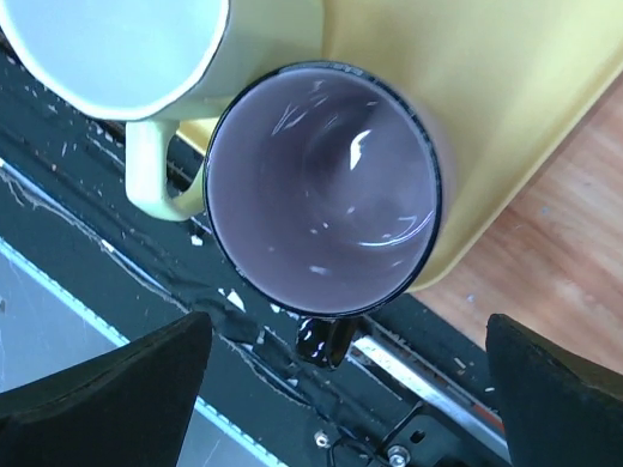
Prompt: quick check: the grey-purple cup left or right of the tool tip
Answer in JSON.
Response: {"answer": "left"}

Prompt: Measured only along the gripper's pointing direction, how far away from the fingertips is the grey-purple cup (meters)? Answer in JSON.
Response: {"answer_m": 0.098}

